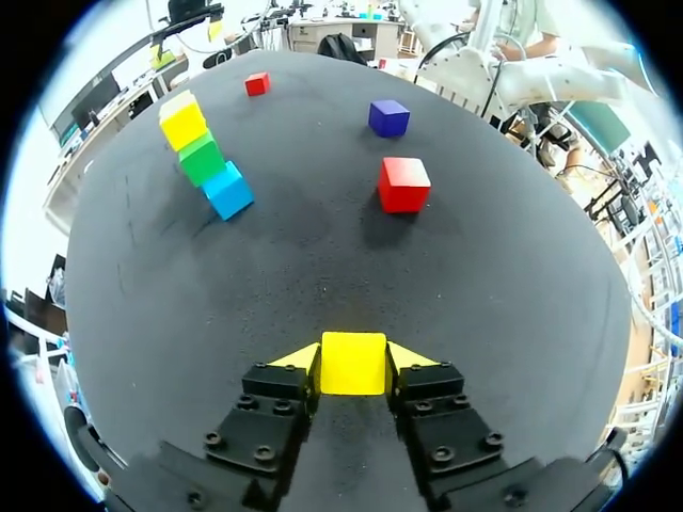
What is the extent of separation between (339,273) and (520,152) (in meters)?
0.306

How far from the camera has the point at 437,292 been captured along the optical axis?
14.3 cm

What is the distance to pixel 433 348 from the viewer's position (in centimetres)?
12.8

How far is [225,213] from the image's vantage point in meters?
0.155

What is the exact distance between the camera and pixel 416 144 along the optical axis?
0.675 feet

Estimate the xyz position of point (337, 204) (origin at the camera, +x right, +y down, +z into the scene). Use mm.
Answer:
(-11, -44, 169)

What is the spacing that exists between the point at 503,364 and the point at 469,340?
0.120 feet

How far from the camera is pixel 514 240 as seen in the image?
0.531 feet

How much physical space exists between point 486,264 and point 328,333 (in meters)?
0.129

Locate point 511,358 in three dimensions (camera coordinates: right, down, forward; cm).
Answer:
(11.6, 7.2, 12.2)

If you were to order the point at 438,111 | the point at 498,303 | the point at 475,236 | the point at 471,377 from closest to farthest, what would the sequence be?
1. the point at 471,377
2. the point at 498,303
3. the point at 475,236
4. the point at 438,111

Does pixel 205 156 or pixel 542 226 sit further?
pixel 542 226

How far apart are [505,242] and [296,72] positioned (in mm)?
442

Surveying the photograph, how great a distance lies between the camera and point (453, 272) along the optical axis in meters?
0.149

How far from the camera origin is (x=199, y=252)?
5.92 inches

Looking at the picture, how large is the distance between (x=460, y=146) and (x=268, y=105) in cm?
25.7

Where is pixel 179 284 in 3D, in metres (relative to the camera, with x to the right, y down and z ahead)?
(-0.136, 0.018, 0.139)

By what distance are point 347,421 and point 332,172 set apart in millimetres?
189

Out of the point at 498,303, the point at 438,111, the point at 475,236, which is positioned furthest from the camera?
the point at 438,111

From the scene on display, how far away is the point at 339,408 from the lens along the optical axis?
11.2 cm

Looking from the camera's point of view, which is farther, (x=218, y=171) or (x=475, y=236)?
(x=475, y=236)

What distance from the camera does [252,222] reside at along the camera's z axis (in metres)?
0.162

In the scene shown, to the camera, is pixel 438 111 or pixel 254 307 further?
pixel 438 111
